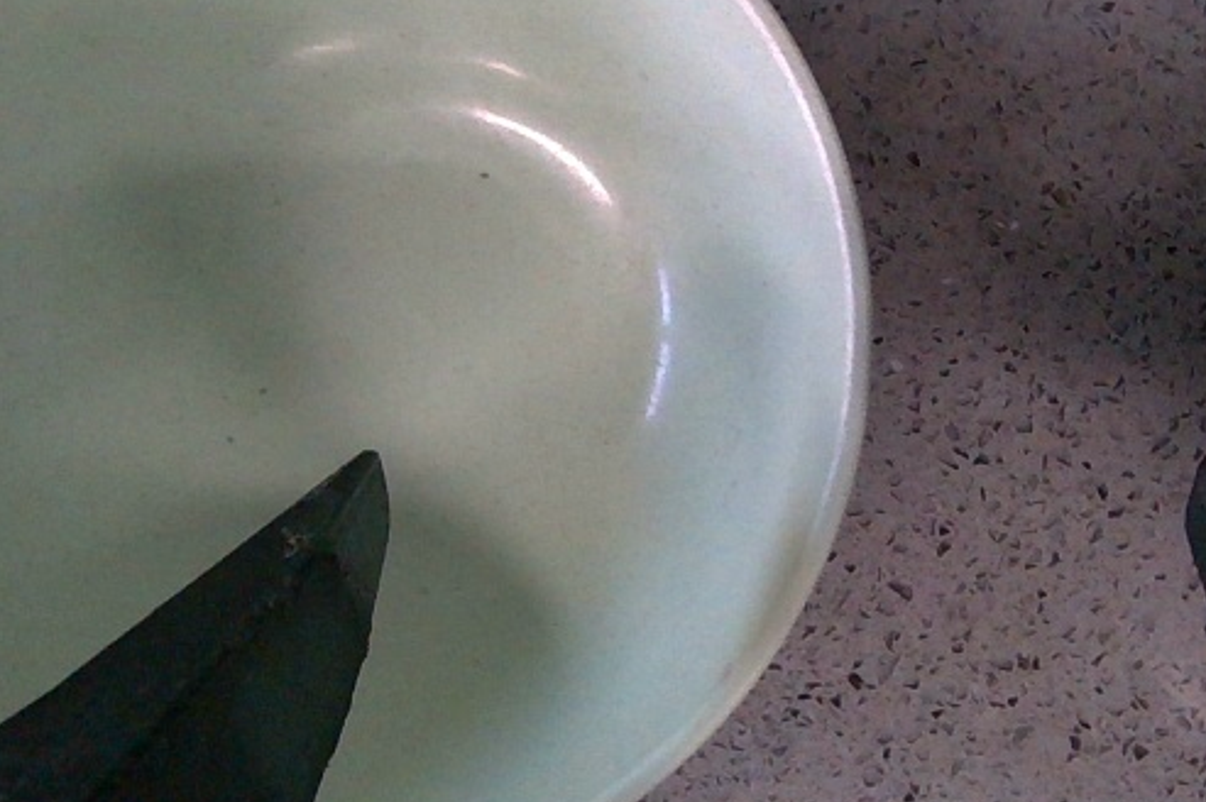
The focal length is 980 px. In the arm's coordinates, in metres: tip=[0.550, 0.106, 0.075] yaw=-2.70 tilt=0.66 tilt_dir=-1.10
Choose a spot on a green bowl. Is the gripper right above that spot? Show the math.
Green bowl: pixel (351, 121)
Spot straight below the gripper: (751, 466)
Gap right in the image ~ -0.065 m
Gap up in the image ~ 0.052 m
Image right, in the arm's axes = (cos(yaw), sin(yaw)) = (cos(-2.70), sin(-2.70)) = (-0.904, -0.427)
Image up, in the arm's axes = (-sin(yaw), cos(yaw)) = (0.427, -0.904)
Move = gap right * image right + gap up * image up = -0.065 * (-0.904, -0.427) + 0.052 * (0.427, -0.904) = (0.081, -0.019) m
Target = tip + move = (0.550, 0.106) + (0.081, -0.019) = (0.631, 0.087) m
Length of the move = sqrt(0.081**2 + (-0.019)**2) = 0.083 m
Lined up (within 0.02 m)? 0.083 >= 0.02, so no
